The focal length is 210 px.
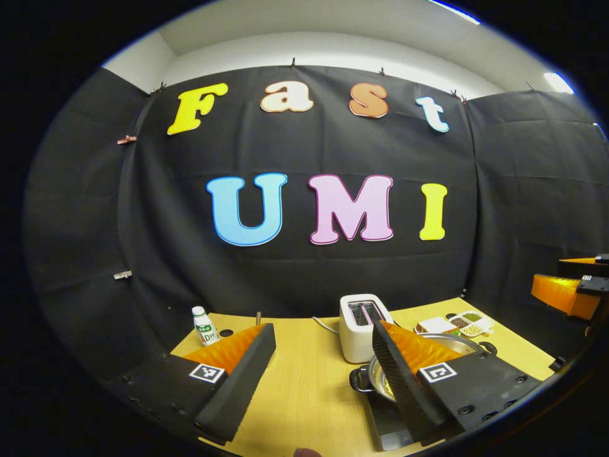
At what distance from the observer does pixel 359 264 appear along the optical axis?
82.6 cm

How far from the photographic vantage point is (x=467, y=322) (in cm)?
47.1

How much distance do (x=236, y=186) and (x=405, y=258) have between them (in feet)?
2.660

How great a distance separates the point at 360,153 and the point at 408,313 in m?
0.788

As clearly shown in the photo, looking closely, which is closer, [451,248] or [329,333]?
[329,333]

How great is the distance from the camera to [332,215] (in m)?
0.804

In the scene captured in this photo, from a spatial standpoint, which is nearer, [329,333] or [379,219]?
[329,333]

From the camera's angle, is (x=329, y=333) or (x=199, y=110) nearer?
(x=329, y=333)

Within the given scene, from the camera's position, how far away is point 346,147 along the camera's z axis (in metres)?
0.781

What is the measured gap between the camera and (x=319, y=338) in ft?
2.016

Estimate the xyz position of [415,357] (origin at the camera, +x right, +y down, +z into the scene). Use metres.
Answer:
(0.055, 0.076, 0.073)

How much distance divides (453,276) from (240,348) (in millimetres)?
1148

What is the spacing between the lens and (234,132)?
2.548 feet

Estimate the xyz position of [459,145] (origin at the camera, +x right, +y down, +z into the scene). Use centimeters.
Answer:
(82.4, -52.7, 77.2)

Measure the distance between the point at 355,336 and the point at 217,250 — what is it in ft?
2.166

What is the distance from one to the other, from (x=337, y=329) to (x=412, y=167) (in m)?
0.838

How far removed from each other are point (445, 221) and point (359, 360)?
0.803 meters

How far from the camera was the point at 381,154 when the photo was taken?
0.782m

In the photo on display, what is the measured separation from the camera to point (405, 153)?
0.780 m

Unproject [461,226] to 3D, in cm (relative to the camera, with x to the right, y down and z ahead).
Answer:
(80.3, -1.4, 81.8)

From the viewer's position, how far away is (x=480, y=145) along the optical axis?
736mm
